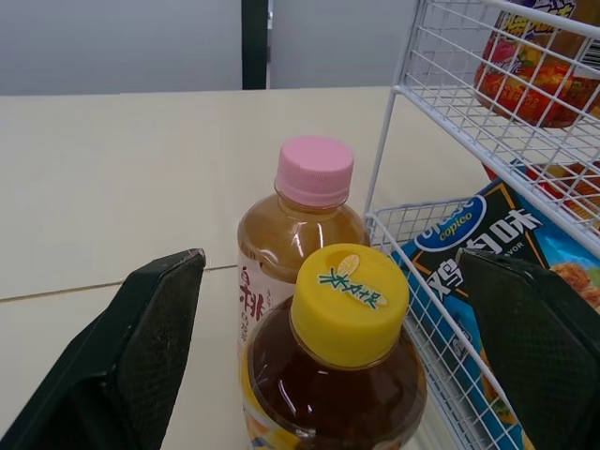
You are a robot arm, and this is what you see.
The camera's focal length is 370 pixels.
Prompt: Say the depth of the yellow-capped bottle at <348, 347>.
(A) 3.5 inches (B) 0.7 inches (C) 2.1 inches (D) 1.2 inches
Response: (A)

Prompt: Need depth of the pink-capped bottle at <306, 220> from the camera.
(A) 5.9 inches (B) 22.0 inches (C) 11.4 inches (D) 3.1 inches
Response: (A)

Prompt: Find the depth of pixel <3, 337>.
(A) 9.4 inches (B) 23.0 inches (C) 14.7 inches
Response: (A)

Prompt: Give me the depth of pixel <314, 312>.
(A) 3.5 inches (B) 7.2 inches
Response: (A)

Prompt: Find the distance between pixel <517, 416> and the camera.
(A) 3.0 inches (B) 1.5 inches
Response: (A)

